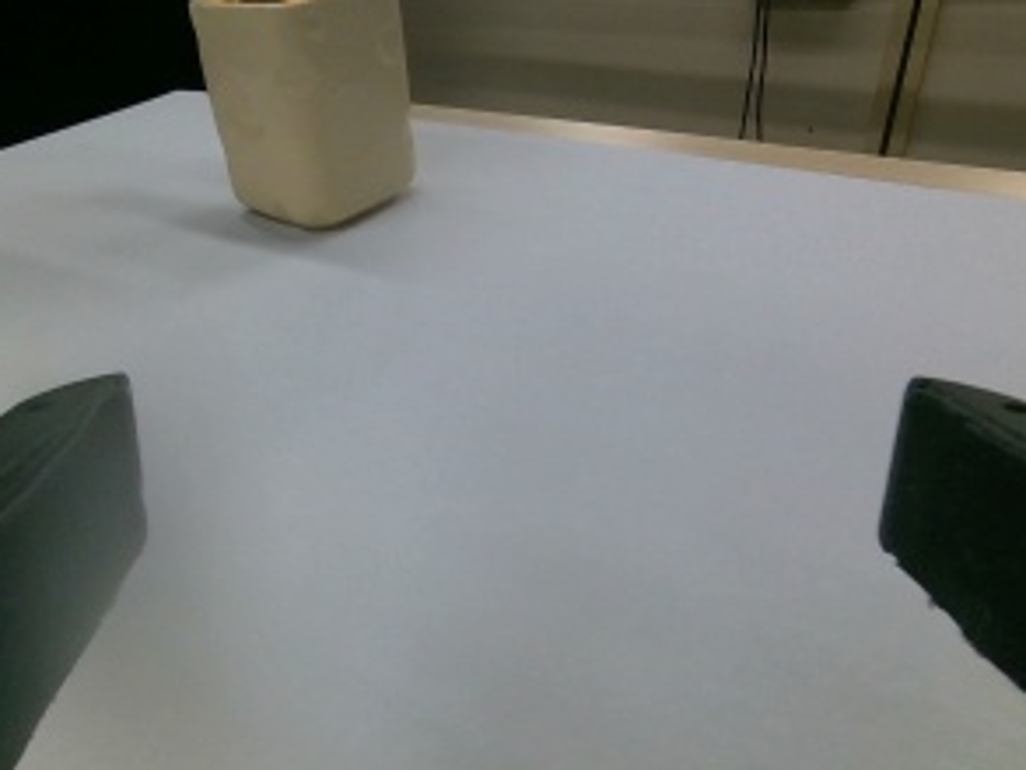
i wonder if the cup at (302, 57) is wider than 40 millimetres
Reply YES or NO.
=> YES.
